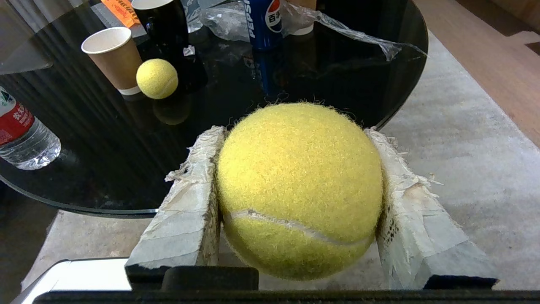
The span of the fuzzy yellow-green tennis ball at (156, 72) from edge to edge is 6.5 cm.
